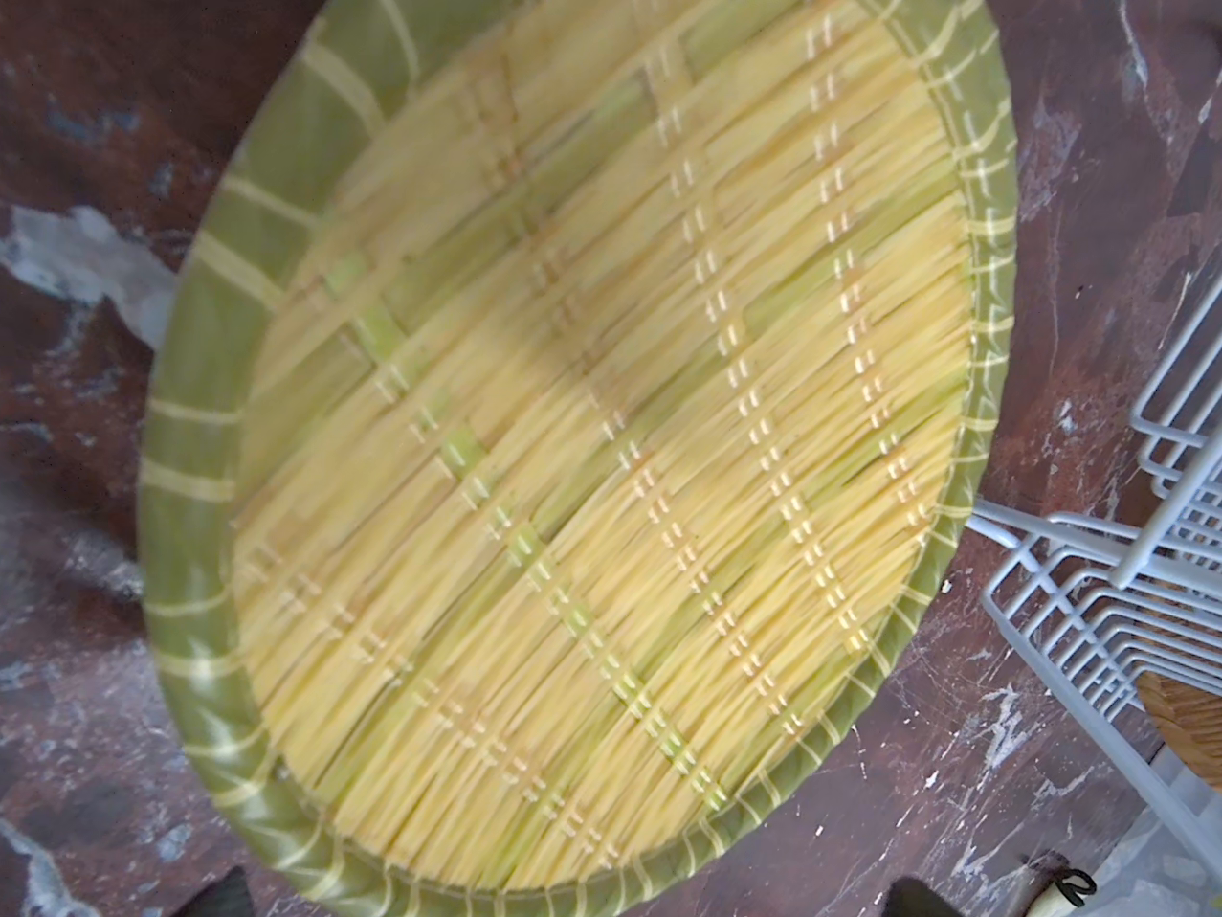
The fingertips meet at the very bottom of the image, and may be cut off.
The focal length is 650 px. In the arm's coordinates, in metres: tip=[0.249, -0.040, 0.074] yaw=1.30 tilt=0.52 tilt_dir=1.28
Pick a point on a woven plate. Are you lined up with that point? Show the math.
Woven plate: at (577, 377)
Going straight down, the gripper lands at: (472, 752)
Gap right in the picture ≈ 0.028 m
Gap up in the picture ≈ 0.062 m
Picture right, in the arm's axes = (cos(yaw), sin(yaw)) = (cos(1.30), sin(1.30)) = (0.267, 0.964)
Picture up, in the arm's axes = (-sin(yaw), cos(yaw)) = (-0.964, 0.267)
Move = gap right · picture right + gap up · picture up = 0.028 · (0.267, 0.964) + 0.062 · (-0.964, 0.267) = (-0.052, 0.044) m
Target = tip + move = (0.249, -0.040) + (-0.052, 0.044) = (0.197, 0.004) m
Length of the move = √((-0.052)² + 0.044²) = 0.068 m
Lined up (within 0.02 m)? 0.068 ≥ 0.02, so no
